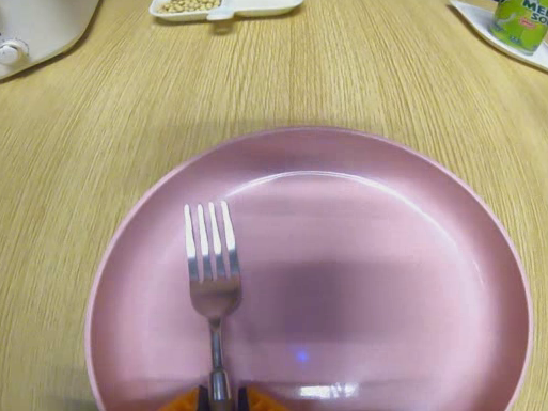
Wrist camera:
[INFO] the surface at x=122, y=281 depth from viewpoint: 139 millimetres
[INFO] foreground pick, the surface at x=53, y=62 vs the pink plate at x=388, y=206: The pink plate at x=388, y=206
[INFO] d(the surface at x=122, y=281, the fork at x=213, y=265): 42 millimetres
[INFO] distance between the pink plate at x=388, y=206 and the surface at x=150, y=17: 326 millimetres
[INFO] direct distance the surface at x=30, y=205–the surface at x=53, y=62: 202 millimetres
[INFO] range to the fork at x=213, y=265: 154 millimetres
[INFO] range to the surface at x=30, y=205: 190 millimetres
